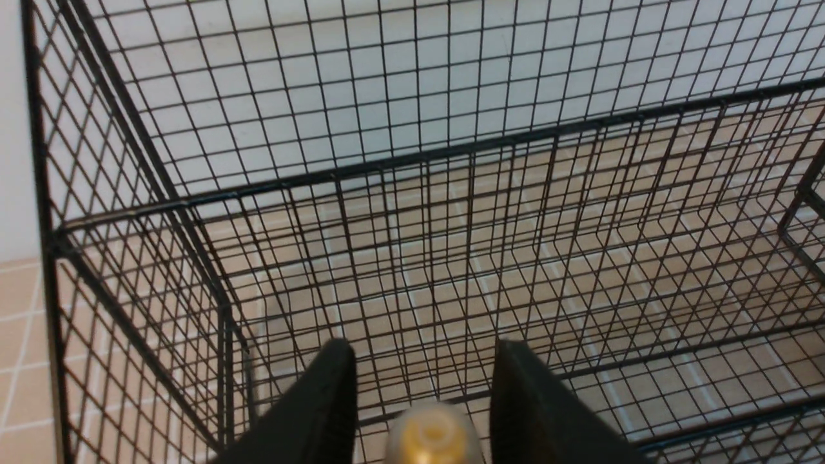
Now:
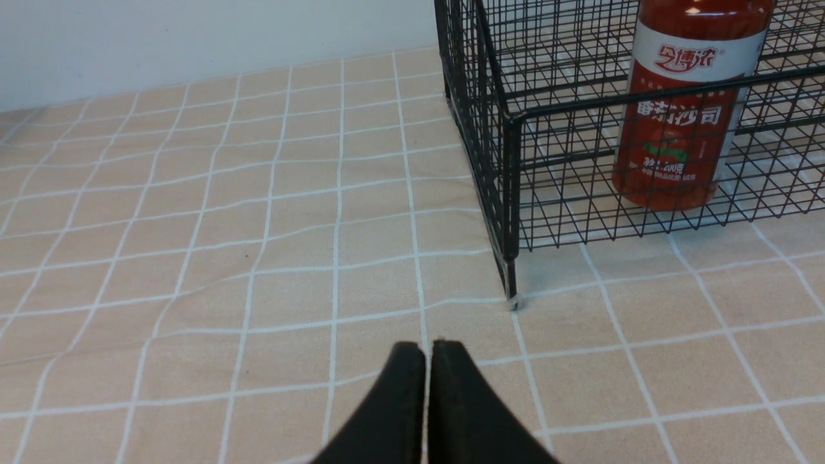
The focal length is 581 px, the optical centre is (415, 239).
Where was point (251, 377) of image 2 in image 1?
out of view
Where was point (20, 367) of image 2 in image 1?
out of view
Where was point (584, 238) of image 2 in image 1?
out of view
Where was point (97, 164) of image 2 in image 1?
out of view
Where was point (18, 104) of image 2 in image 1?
out of view
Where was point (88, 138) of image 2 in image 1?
out of view
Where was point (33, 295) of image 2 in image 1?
out of view
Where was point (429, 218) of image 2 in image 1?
out of view
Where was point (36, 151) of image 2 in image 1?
out of view
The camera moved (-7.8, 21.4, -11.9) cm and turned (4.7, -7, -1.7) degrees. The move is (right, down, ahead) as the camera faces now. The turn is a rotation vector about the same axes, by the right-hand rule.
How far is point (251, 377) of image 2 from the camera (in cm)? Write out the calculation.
In image 1: out of view, so can't triangulate
Depth ≈ 29.7 cm
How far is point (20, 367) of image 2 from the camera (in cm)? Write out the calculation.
In image 1: out of view, so can't triangulate
Depth ≈ 31.4 cm
